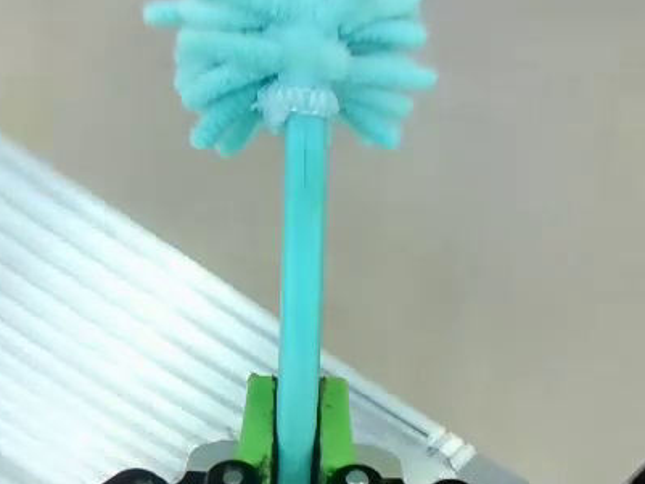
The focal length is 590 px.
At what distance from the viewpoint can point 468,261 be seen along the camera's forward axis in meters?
0.377

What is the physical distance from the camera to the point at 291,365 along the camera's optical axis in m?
0.132

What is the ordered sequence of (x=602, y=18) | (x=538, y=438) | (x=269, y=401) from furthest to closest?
1. (x=538, y=438)
2. (x=602, y=18)
3. (x=269, y=401)

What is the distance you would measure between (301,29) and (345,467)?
98mm

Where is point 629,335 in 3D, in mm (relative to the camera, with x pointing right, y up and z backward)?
(229, -68, -393)

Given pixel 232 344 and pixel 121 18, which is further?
pixel 232 344

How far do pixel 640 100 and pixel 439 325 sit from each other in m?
0.204

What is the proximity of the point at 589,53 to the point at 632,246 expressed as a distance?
0.439ft

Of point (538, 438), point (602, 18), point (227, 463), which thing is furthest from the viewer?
point (538, 438)

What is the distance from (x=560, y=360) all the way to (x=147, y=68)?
346mm

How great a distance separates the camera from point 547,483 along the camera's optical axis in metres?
0.435

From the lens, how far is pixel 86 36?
335 mm

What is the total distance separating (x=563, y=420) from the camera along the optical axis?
0.417 metres

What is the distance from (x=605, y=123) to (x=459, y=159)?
4.05 inches

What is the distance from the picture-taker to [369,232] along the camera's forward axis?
0.373 meters

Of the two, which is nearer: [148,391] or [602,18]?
[602,18]

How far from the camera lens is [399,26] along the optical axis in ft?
0.466

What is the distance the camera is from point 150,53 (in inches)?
13.32

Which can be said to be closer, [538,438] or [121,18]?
[121,18]

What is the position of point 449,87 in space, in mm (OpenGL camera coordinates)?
(78, 92, -343)

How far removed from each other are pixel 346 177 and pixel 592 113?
0.165 meters

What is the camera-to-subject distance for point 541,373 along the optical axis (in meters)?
0.404

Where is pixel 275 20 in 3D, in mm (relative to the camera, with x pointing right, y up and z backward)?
(-10, 53, -134)
